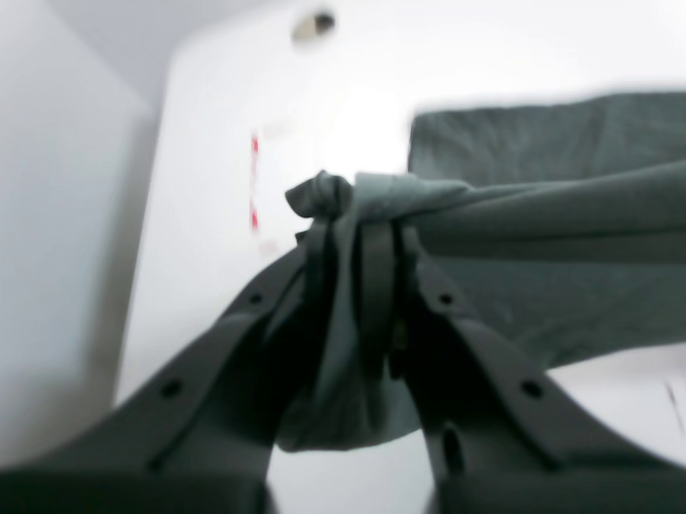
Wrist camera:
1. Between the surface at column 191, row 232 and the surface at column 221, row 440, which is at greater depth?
In terms of distance to the camera, between the surface at column 191, row 232 and the surface at column 221, row 440 the larger belongs to the surface at column 191, row 232.
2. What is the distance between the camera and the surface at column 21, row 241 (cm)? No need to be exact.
In camera coordinates, the surface at column 21, row 241 has a depth of 48 centimeters.
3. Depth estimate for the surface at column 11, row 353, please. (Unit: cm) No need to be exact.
The surface at column 11, row 353 appears at a camera distance of 44 centimeters.
